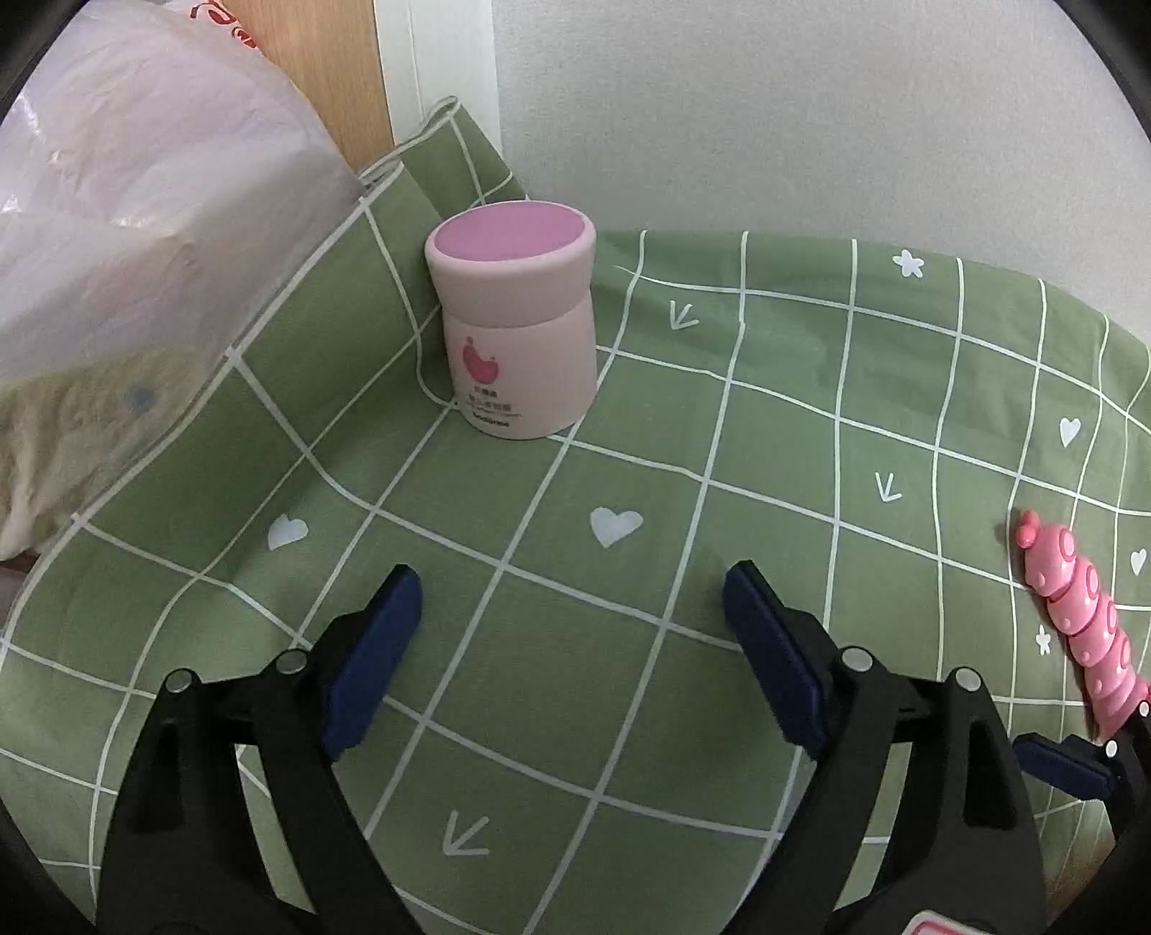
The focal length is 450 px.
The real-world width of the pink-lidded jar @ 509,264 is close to 5 cm.
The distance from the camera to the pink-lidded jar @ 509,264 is 12 cm.
